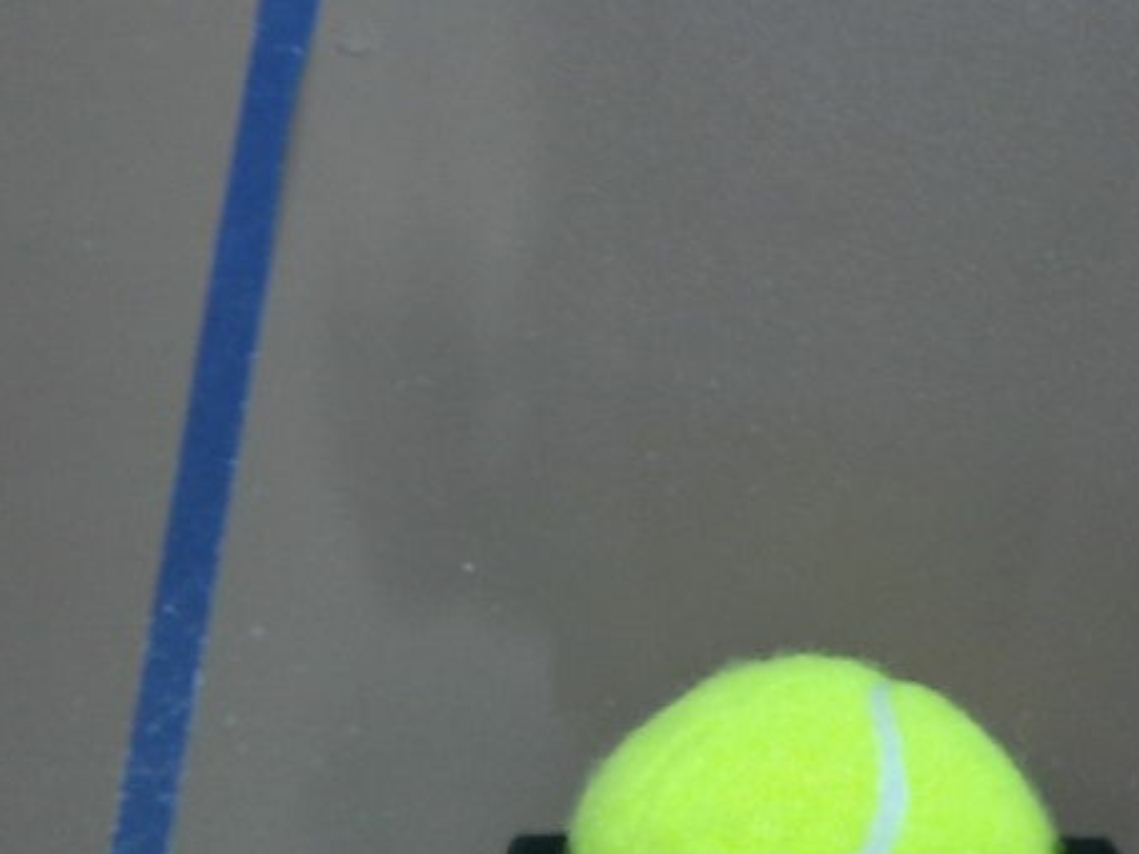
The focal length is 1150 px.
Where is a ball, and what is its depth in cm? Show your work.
Position in the image: (792, 760)
Edges: (609, 757), (1007, 757)
Apparent span = 1007 − 609 = 398 px
True span ≈ 5.1 cm
Depth = focal length × true span / apparent span = 1150 × 5.1 / 398 = 14.7 cm
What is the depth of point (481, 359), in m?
0.19
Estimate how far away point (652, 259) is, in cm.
18.7
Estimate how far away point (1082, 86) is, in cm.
18.1
